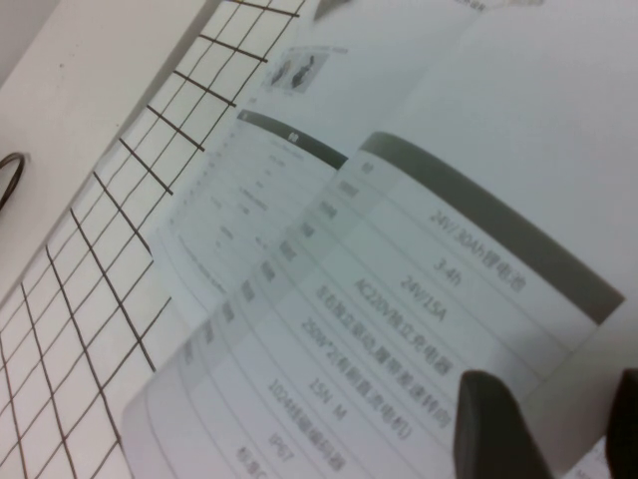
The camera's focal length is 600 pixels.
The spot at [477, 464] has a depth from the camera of 3.4 inches.
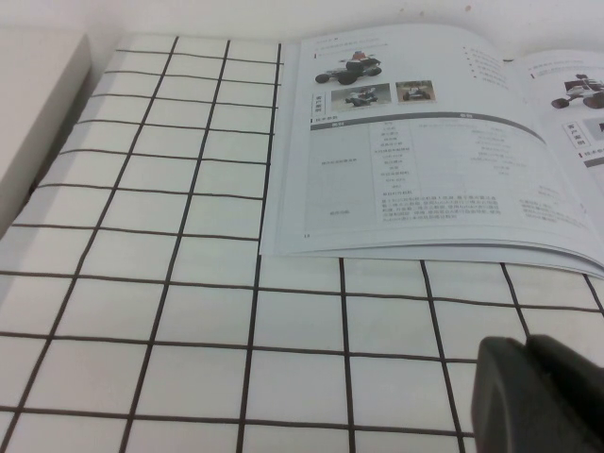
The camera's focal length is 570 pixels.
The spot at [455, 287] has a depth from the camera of 12.6 inches.
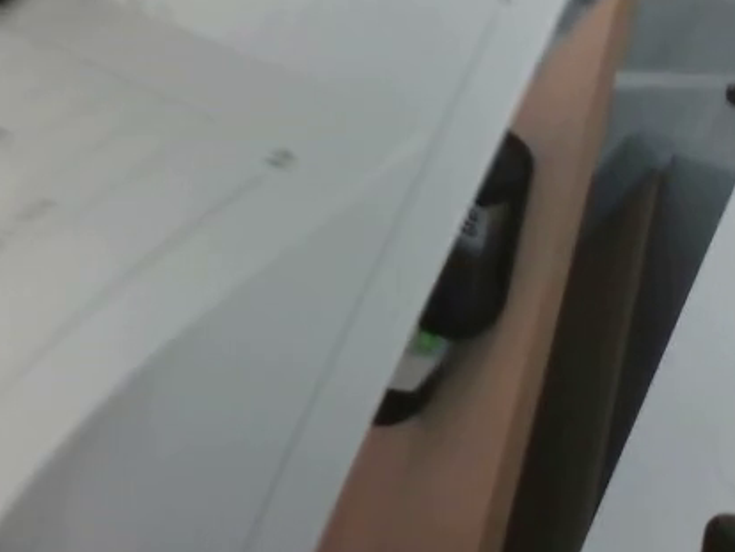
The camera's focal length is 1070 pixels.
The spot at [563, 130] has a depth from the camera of 8.5 inches.
